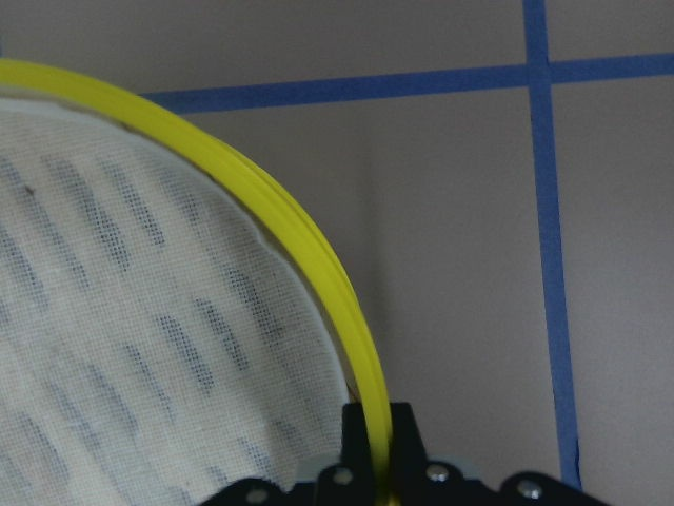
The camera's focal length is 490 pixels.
How far is the spot at pixel (441, 303) from me, looking through this camera, in mm? Number only. 224
How far is the spot at pixel (338, 92) from me, looking through this camera, in mm? Number only. 215
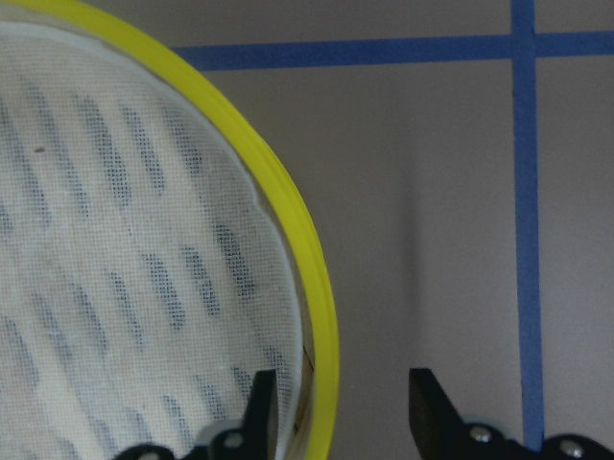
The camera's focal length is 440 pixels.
How far is the spot at pixel (332, 157) from me, looking through this camera, in mm? Number only. 182
How far is the spot at pixel (101, 206) from me, looking through this camera, in mm? Number only. 163
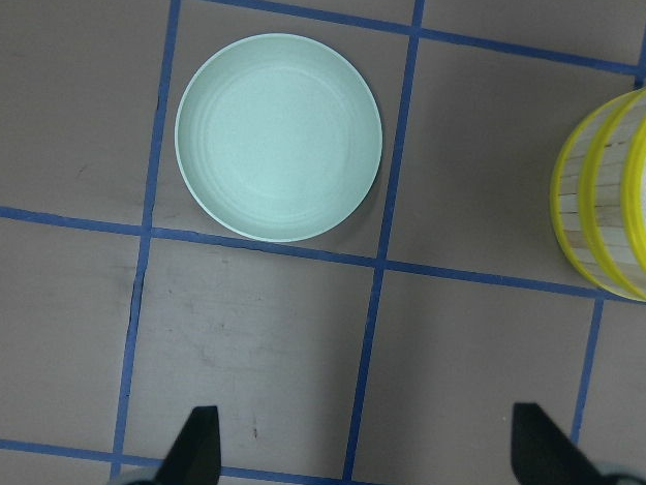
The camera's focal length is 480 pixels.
How far is the spot at pixel (607, 182) from me, looking through this camera, in mm? Number only. 409
How far is the spot at pixel (216, 89) from me, looking through this camera, in mm? Number only. 472
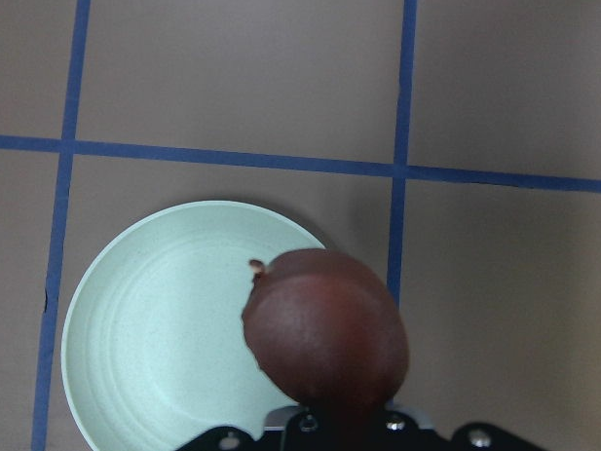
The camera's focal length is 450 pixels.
How far is the spot at pixel (497, 319) from me, looking through this camera, in mm? Number only. 326
How far is the spot at pixel (337, 57) from me, looking through this camera, in mm? Number only. 333
